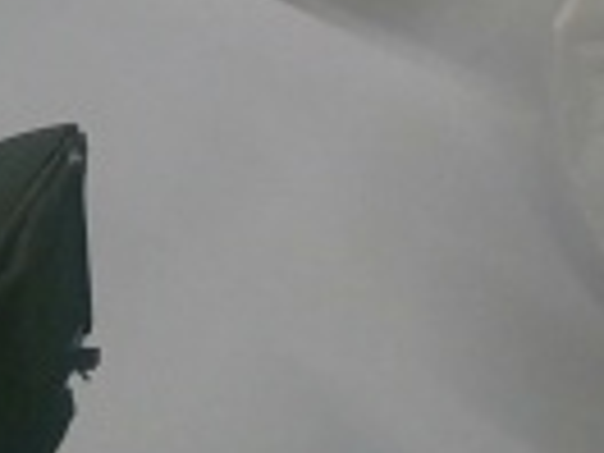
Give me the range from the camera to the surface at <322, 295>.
Roughly 18.5 cm.
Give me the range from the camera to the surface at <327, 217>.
Roughly 19.3 cm.
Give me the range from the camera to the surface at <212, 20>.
Roughly 22.2 cm.
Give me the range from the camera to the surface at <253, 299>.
Roughly 18.6 cm.
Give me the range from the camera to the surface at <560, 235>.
Roughly 18.6 cm.
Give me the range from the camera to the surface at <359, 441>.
Roughly 17.1 cm.
